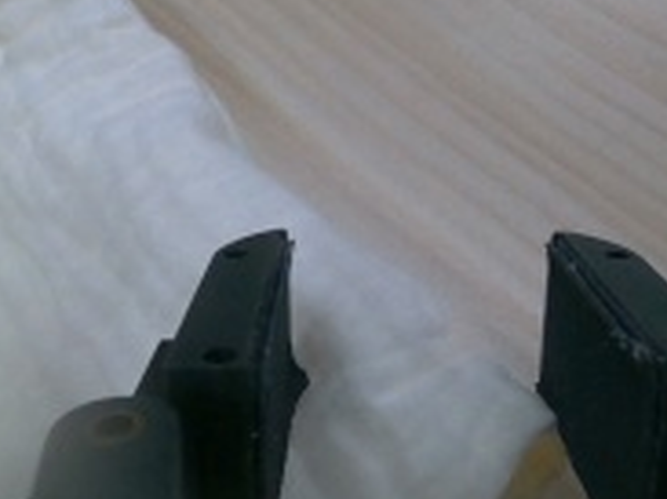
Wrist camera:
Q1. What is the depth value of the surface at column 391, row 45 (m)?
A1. Approx. 0.167 metres

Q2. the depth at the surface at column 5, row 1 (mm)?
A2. Approx. 164 millimetres

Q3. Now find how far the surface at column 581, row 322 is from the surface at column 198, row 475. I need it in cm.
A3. Approx. 4.3 centimetres

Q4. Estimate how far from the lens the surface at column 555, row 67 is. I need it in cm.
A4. Approx. 15.6 centimetres

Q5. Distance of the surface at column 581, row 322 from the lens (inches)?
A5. Approx. 3.4 inches

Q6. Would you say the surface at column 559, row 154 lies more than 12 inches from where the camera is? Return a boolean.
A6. False

